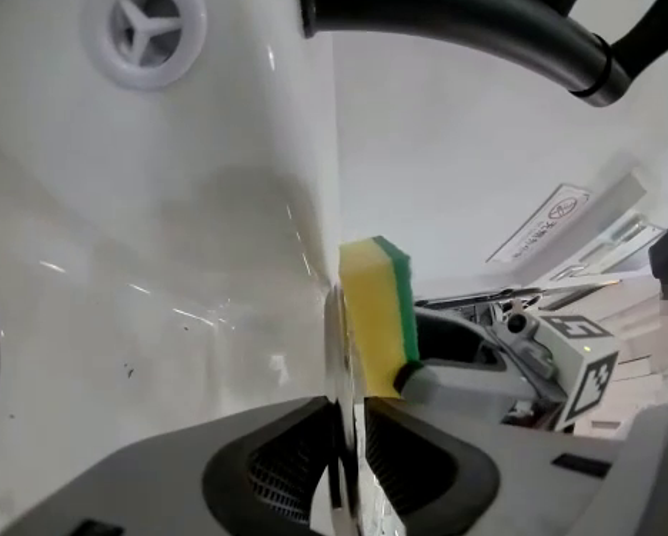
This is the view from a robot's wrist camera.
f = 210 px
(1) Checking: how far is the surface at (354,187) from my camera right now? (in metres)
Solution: About 0.250 m
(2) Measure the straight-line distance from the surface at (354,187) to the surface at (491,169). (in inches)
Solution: About 7.2 in
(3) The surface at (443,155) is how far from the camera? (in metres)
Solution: About 0.214 m
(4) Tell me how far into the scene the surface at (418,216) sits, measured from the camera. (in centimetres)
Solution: About 30.4 cm
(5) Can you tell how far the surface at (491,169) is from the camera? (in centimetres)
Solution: About 22.8 cm
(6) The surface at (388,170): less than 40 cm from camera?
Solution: Yes
